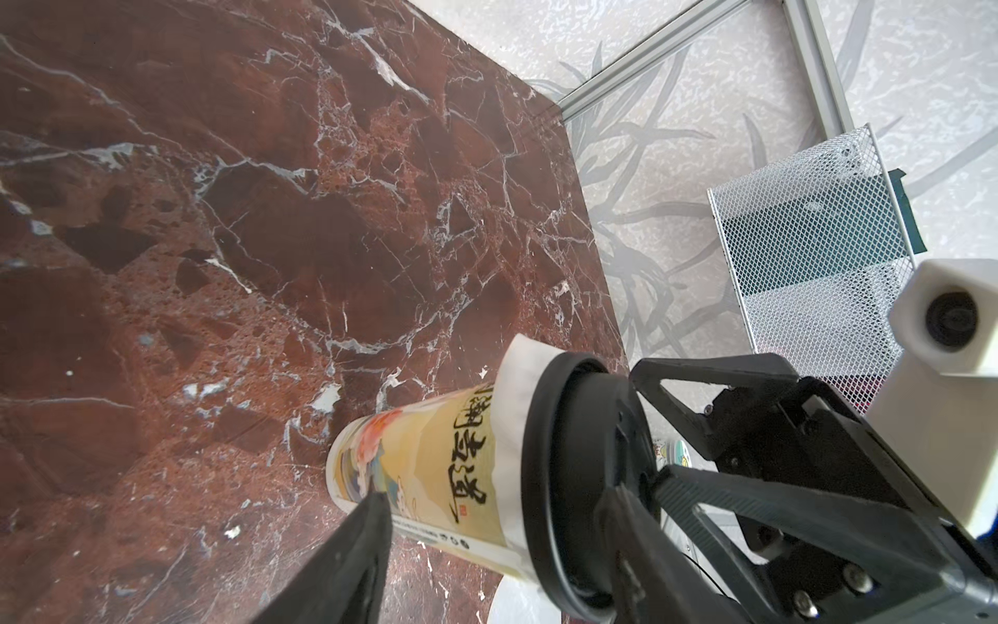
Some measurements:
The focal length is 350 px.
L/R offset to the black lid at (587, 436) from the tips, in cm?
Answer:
3.0 to the right
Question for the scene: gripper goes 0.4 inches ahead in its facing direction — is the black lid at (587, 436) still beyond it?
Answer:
Yes
